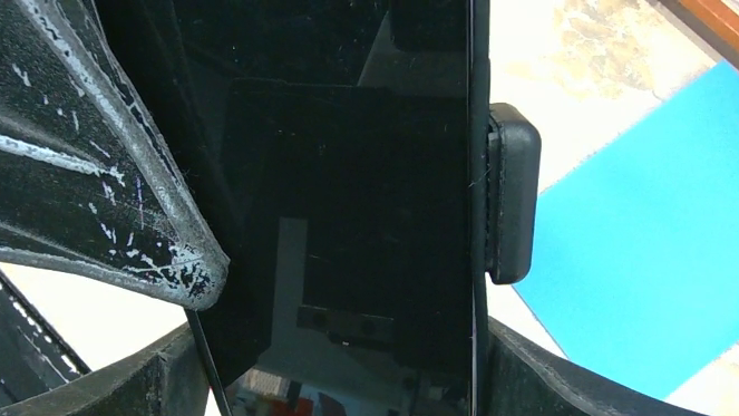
Please find the distance between the black phone located at (341, 84) and the gripper's fingertips. (in cm) Round it. Digits only. Answer: 8
